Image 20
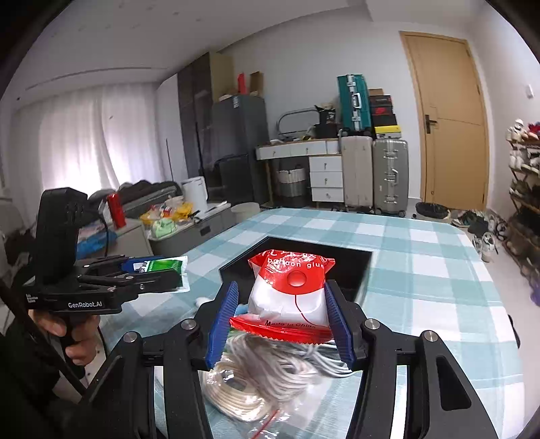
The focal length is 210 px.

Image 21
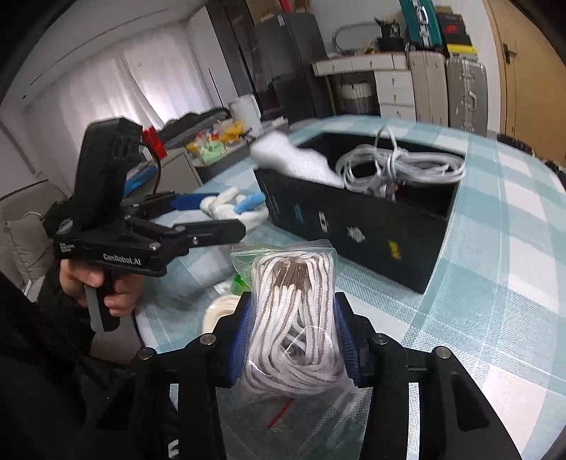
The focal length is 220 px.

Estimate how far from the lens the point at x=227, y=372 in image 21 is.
6cm
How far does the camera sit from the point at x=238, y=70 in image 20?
233cm
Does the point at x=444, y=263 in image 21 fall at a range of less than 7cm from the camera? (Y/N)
N
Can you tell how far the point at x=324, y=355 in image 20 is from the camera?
20cm
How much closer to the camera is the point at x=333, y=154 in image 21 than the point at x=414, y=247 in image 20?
14cm
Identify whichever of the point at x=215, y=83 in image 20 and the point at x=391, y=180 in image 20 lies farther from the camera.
the point at x=215, y=83 in image 20
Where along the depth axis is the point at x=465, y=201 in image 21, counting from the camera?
20cm
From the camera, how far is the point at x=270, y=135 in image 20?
256cm
